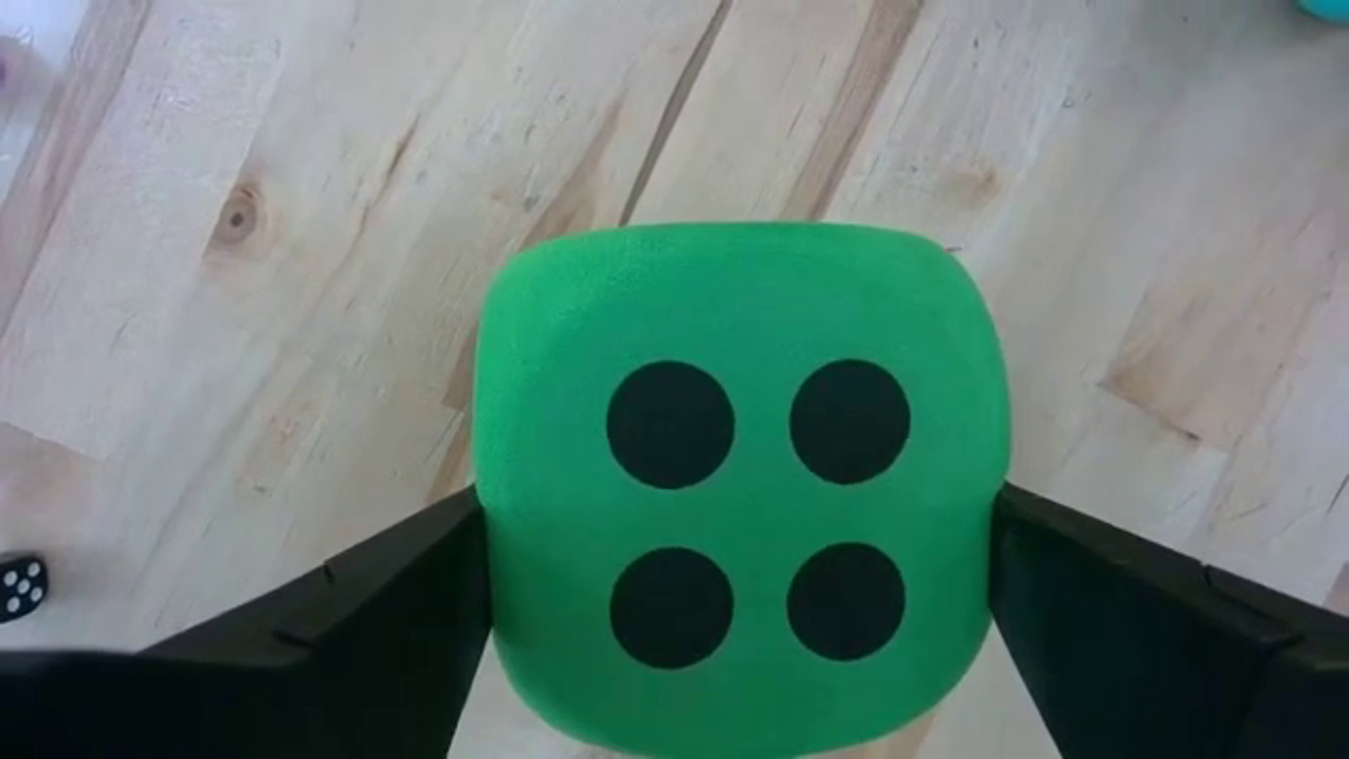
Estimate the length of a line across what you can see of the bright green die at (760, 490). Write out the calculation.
True size ≈ 7.1 cm
Edge pixels: (479, 490), (995, 490)
Size in pixels = 995 − 479 = 516 px
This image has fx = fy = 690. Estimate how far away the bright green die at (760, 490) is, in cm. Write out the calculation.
Distance = focal length × true size ÷ size in pixels = 690 × 7.1 ÷ 516 = 9.5 cm
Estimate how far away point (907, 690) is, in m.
0.095
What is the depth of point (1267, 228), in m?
0.181
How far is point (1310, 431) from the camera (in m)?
0.186
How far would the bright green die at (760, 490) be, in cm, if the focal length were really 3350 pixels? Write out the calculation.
Distance = focal length × true size ÷ size in pixels = 3350 × 7.1 ÷ 516 = 46.1 cm
